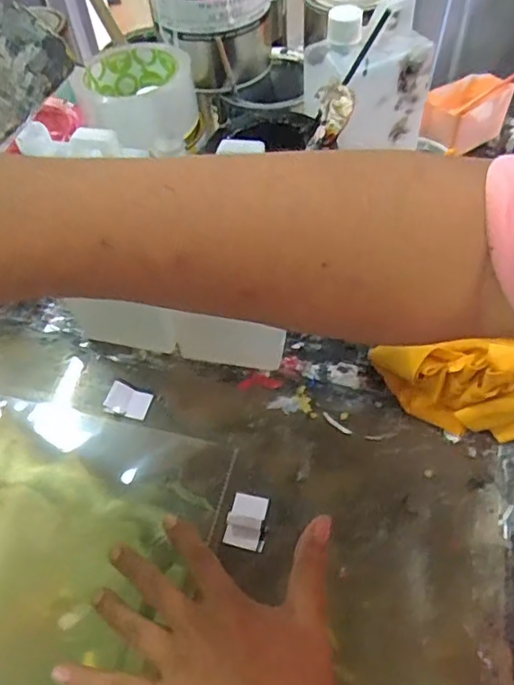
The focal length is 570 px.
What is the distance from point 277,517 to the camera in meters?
0.44

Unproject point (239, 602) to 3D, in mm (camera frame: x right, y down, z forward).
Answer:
(-12, 171, 381)

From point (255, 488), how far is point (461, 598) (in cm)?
16.5

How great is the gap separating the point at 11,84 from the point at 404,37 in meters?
0.35

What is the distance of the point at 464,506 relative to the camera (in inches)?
17.46

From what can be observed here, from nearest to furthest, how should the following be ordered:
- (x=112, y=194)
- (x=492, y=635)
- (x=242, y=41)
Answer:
(x=112, y=194) < (x=492, y=635) < (x=242, y=41)

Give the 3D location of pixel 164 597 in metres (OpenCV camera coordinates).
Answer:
(-0.062, 0.171, 0.388)

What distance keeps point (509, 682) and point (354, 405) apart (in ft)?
0.71

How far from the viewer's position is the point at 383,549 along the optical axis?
16.81 inches

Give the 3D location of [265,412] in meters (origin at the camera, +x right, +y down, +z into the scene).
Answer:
(0.007, 0.060, 0.497)

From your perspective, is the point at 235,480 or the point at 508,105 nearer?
the point at 235,480

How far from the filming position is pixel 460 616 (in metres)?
0.40

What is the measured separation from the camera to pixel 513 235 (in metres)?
0.24

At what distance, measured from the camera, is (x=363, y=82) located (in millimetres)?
441

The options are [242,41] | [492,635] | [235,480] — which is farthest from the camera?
[242,41]

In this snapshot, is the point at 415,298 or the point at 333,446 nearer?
the point at 415,298

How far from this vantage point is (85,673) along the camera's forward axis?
36.1 centimetres

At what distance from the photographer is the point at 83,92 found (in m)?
0.44

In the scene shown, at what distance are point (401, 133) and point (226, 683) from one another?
1.466ft

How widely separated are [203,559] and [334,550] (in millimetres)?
97

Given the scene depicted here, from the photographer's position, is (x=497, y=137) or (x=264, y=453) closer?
(x=264, y=453)

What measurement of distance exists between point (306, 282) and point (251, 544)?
0.28 m

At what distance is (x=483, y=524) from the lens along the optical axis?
0.43 metres
